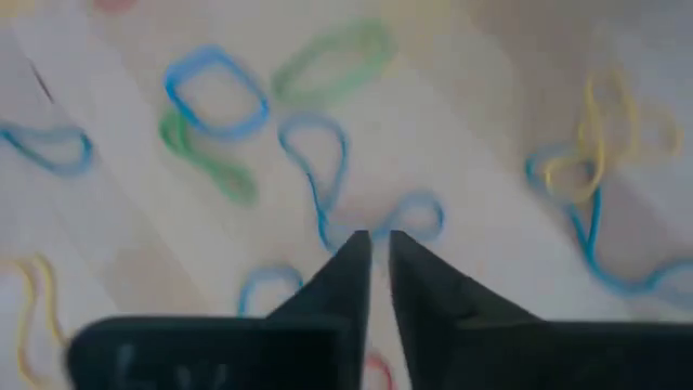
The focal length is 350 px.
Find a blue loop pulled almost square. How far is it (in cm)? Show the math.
Location: (210, 55)
Opposite edges: (186, 119), (247, 71)
Size in the image = sqrt((247 - 186)^2 + (119 - 71)^2) = 78 px
Actual size ≈ 5.0 cm
Distance from the camera = focal length * actual size / size in the image = 350 * 5.0 / 78 = 22.4 cm
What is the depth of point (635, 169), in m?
0.200
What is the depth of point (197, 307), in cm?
21.3
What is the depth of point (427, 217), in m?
0.207
